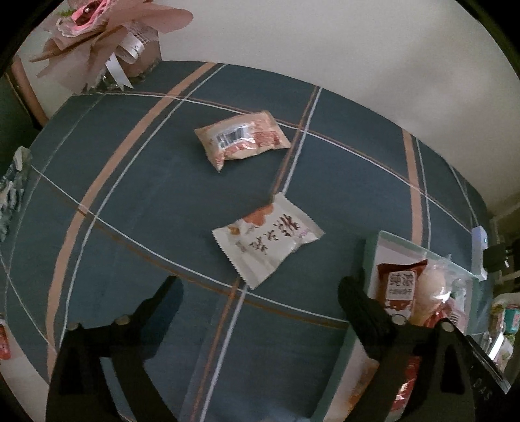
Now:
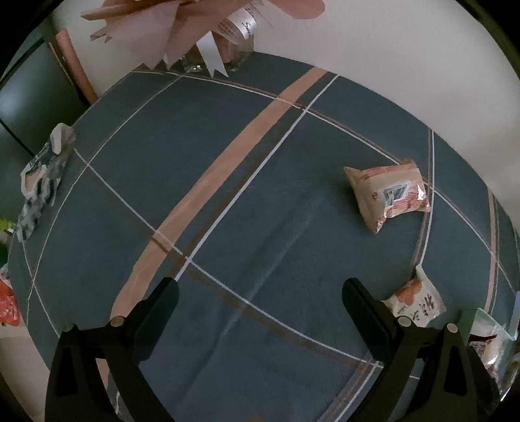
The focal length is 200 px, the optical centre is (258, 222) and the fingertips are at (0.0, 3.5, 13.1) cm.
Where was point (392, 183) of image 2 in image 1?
[225, 128]
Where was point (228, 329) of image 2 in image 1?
[116, 261]
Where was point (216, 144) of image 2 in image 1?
[117, 140]
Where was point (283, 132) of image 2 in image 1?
[162, 120]
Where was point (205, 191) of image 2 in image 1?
[106, 172]
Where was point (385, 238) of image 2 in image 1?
[237, 175]
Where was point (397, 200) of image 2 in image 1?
[238, 141]
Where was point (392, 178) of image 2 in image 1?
[226, 124]
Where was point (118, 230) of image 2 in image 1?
[59, 211]
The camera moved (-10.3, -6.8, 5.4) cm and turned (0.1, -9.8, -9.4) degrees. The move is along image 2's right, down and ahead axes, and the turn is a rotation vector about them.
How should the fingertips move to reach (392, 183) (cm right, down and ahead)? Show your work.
Match in image 1: (225, 128)
Lens distortion: too large to triangulate
Estimated depth: about 14.5 cm
Right of the camera: about 11.8 cm
Down from the camera: about -3.4 cm
Offset = (right, down, depth) - fingertips = (11.8, -3.4, 14.5) - (0.0, 3.5, 13.1) = (11.8, -6.9, 1.4) cm
Would closing now pinch that exact spot? no
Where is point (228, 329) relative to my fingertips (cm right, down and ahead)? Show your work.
Match in image 1: (116, 261)
Lens distortion: too large to triangulate
Estimated depth: about 14.3 cm
Right of the camera: about -2.4 cm
Down from the camera: about 8.6 cm
Offset = (right, down, depth) - fingertips = (-2.4, 8.6, 14.3) - (0.0, 3.5, 13.1) = (-2.4, 5.1, 1.2) cm
Would closing now pinch that exact spot? no
